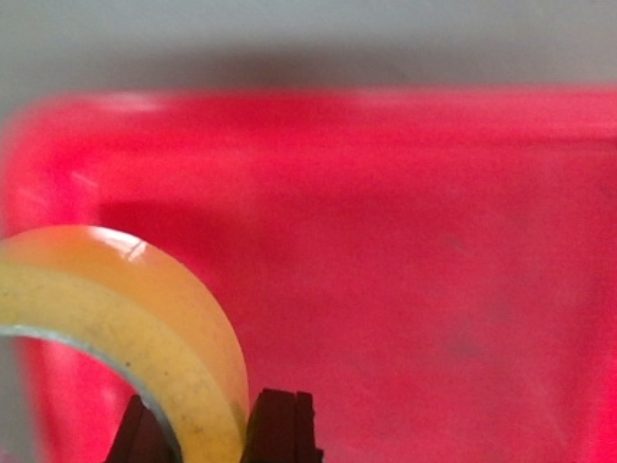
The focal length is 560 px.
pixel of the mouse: Not found.
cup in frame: Nope.
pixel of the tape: x=98, y=294
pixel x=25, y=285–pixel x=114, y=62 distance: 4.4 inches.
